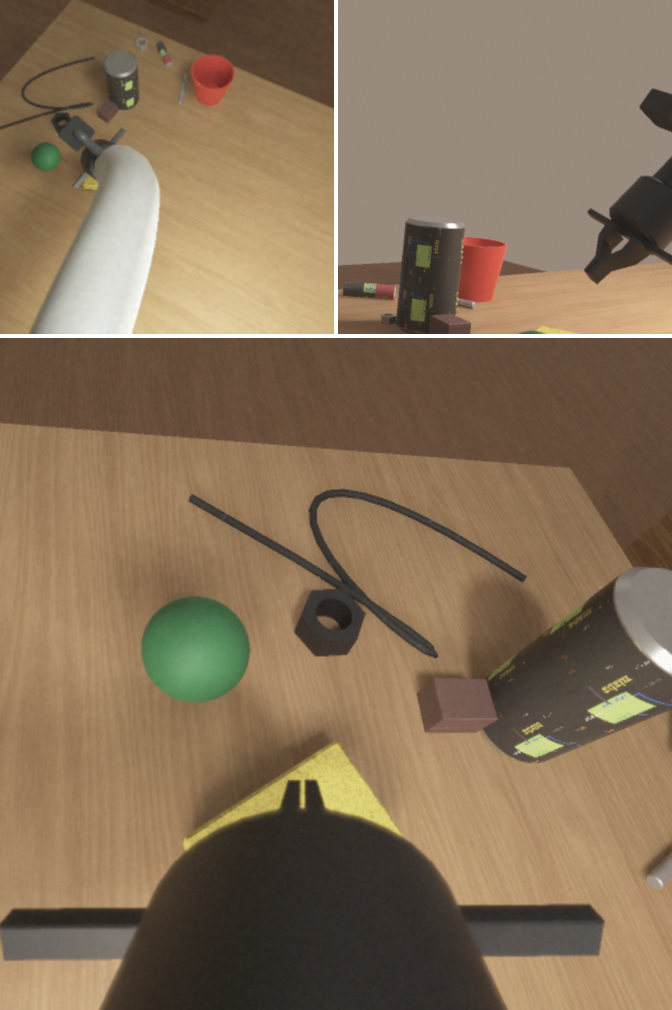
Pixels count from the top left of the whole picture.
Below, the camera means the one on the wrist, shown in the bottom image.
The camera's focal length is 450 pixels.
Would moving the gripper 270 mm in its pointing direction leave it still before the nut? -> Nope.
The ball: how far in front of the fingers, along the direction the hand points? -> Approx. 71 mm.
What's the straight-line gap from fingertip to the can? -> Approx. 158 mm.
